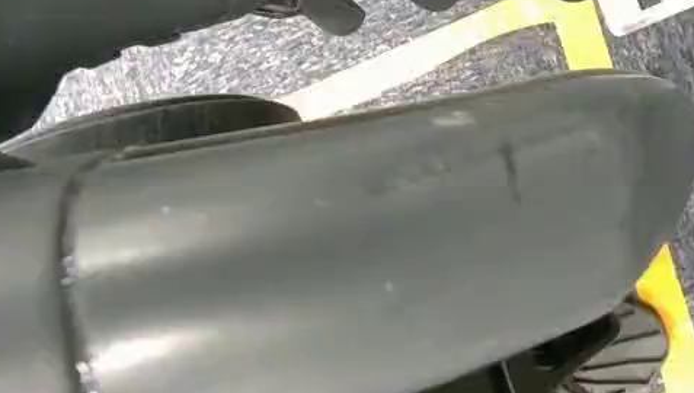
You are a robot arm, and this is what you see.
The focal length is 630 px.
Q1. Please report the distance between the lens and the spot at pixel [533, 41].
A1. about 24.0 inches

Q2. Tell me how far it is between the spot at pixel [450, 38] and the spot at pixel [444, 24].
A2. about 0.7 inches

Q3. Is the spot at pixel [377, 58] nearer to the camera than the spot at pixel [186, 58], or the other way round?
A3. the spot at pixel [377, 58]

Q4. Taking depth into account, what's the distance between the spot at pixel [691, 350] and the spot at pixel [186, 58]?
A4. about 25.6 inches

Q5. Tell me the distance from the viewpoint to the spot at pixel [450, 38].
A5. about 25.4 inches

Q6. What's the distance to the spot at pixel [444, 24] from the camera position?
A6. about 25.6 inches

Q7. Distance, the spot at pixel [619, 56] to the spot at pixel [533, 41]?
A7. about 3.5 inches

